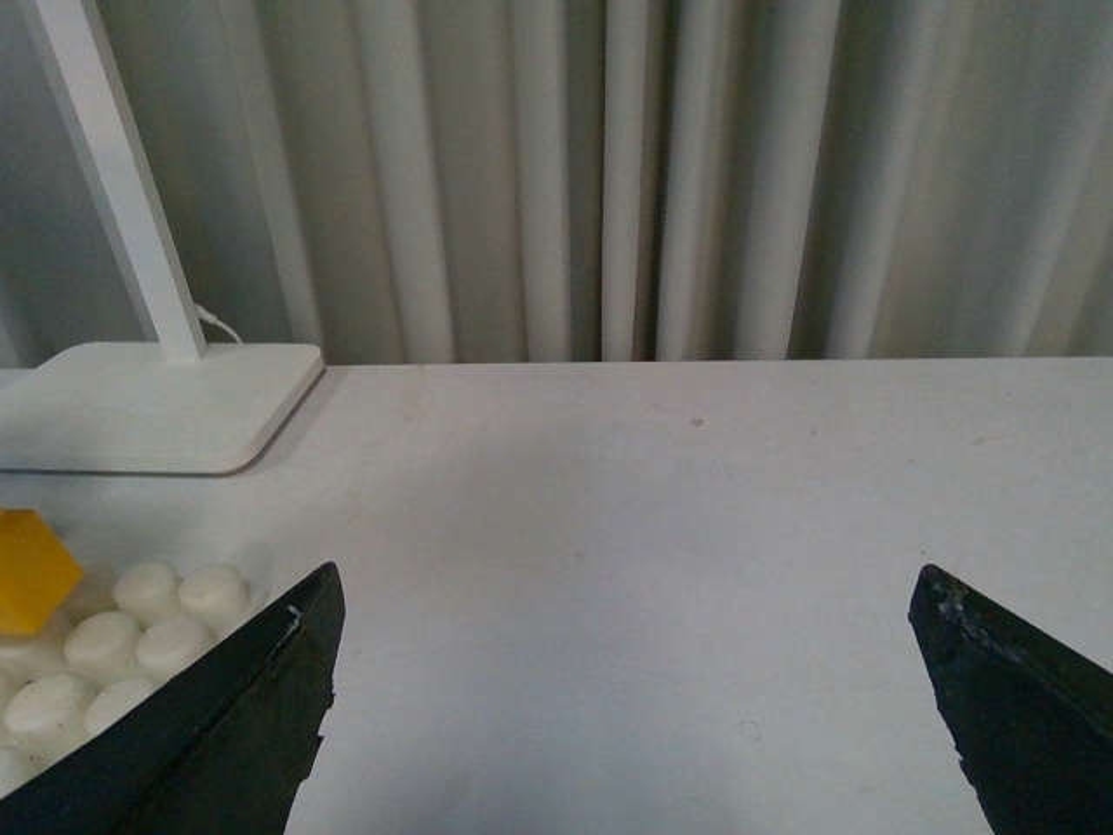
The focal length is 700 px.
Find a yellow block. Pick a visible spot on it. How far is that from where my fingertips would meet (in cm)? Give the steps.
Where the fingertips would meet: at (611, 581), depth ≈ 10.0 cm
Yellow block: at (40, 573), depth ≈ 24.6 cm
Forward = object depth - fingertip depth = 24.6 - 10.0 = 14.6 cm
Right of the fingertips ≈ -19.3 cm
Down from the fingertips ≈ 3.0 cm
Total distance = √(forward² + right² + down²) = √(14.6² + (-19.3)² + 3.0²) = 24.4 cm
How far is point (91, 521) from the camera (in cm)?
38.6
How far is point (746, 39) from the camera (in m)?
0.470
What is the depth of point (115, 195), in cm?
44.7
